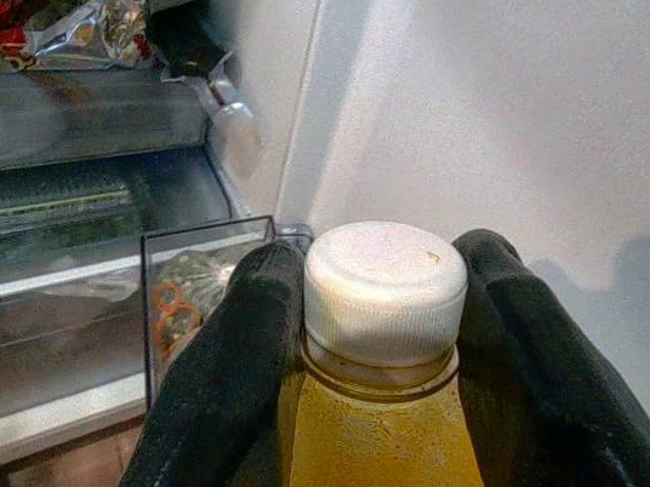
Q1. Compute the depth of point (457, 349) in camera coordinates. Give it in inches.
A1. 3.3 in.

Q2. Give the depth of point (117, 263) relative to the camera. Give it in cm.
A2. 42.3 cm.

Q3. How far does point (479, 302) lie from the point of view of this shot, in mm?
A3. 75 mm.

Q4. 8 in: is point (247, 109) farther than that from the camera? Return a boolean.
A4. True

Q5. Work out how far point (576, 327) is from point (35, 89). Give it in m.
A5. 0.442 m.

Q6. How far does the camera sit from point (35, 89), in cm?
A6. 39.3 cm.

